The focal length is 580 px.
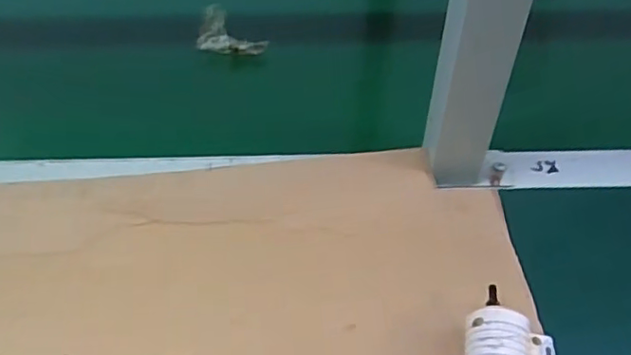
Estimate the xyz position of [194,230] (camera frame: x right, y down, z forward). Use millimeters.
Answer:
(-87, 38, 421)

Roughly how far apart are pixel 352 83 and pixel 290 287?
610mm

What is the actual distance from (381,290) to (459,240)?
7.3cm

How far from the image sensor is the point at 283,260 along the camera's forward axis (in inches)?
15.99

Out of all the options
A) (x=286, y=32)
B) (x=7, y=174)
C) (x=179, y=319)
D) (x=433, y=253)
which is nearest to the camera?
(x=179, y=319)

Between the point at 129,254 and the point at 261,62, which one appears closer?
the point at 129,254

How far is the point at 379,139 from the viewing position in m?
0.990

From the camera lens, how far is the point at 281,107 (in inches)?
38.18

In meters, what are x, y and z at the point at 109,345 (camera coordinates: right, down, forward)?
(-0.128, 0.104, 0.365)

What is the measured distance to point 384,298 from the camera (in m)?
0.393

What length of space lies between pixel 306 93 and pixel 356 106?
0.281ft

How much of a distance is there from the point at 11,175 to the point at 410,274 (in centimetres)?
32.6

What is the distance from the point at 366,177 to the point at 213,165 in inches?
4.76

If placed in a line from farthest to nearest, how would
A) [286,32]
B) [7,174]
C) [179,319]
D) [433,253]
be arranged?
[286,32]
[7,174]
[433,253]
[179,319]

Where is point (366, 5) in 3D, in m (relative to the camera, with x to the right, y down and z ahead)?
(0.078, -0.261, 0.880)

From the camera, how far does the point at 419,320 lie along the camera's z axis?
0.384 meters

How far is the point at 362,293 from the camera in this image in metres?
0.394

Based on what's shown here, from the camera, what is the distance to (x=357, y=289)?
39.6 centimetres

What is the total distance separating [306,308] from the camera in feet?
1.256

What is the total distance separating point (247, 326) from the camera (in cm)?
37.4

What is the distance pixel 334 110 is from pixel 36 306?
66.3 cm

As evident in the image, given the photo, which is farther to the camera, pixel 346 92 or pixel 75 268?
pixel 346 92
